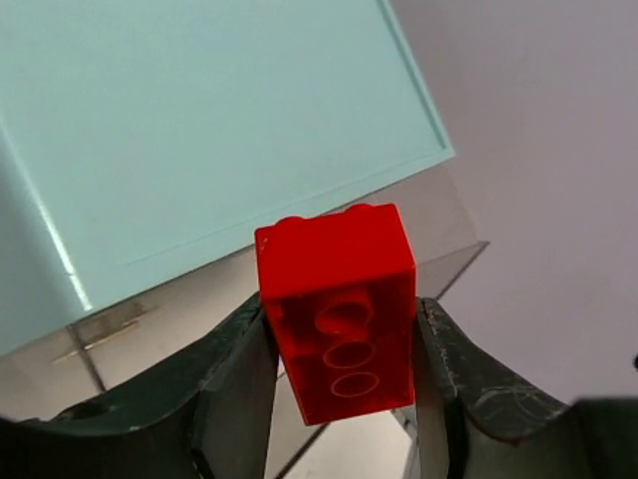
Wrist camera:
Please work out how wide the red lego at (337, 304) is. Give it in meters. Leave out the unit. 0.033
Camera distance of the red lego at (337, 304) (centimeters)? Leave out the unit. 12.5
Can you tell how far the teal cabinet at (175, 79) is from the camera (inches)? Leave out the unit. 7.8
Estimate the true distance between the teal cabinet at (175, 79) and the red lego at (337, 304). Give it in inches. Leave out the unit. 4.6
